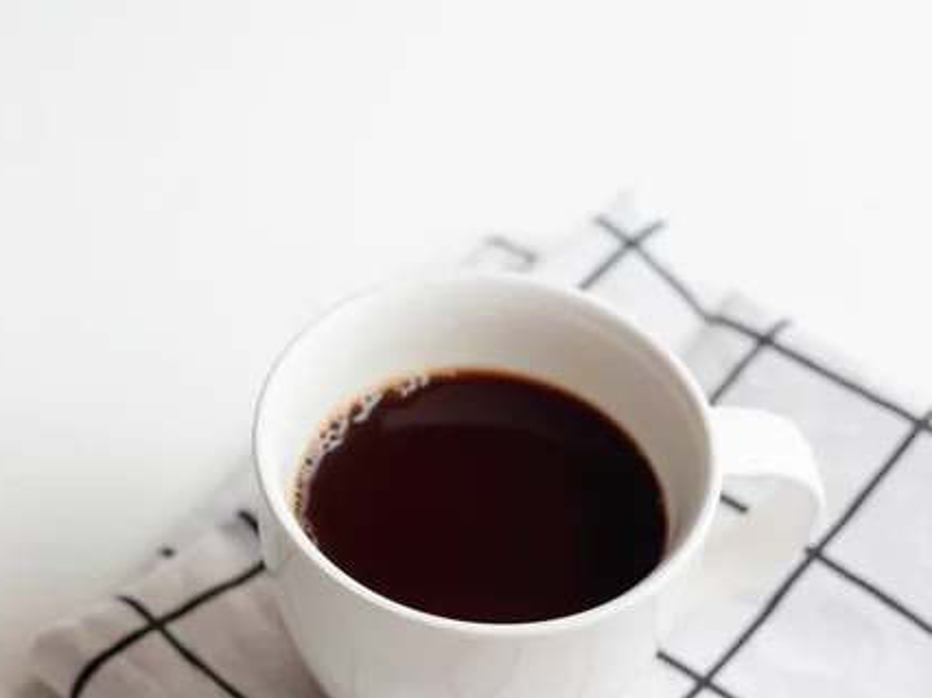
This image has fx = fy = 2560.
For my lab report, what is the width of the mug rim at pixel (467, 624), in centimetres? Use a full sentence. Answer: The breadth of the mug rim at pixel (467, 624) is about 8.5 centimetres.
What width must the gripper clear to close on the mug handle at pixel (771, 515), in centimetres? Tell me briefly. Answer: The mug handle at pixel (771, 515) is roughly 2.0 centimetres across.
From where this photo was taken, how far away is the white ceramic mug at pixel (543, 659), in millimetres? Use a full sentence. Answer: The white ceramic mug at pixel (543, 659) lies at roughly 456 millimetres from the camera.
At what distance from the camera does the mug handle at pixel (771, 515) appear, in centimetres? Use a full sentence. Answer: From the lens, the mug handle at pixel (771, 515) is about 49.2 centimetres away.
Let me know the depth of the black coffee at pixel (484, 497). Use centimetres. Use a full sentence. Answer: The black coffee at pixel (484, 497) lies at roughly 49.6 centimetres from the camera.
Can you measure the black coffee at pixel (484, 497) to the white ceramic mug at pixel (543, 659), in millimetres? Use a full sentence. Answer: The black coffee at pixel (484, 497) and the white ceramic mug at pixel (543, 659) sit about 49 millimetres from each other.
